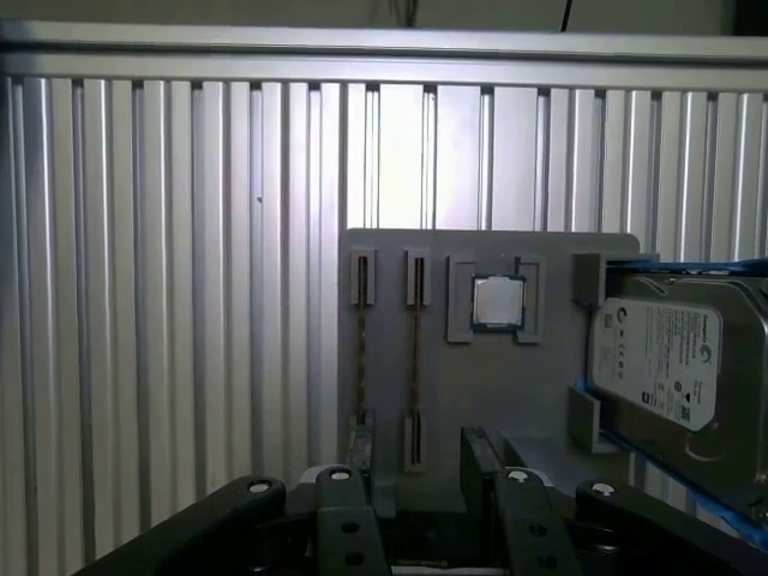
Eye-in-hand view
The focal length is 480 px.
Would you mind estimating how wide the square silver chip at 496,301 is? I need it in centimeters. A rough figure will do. 3 centimeters
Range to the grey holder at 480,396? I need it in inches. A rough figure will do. 13 inches
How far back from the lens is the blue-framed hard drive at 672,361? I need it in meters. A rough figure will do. 0.24 meters
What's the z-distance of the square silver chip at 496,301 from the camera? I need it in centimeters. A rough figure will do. 31 centimeters
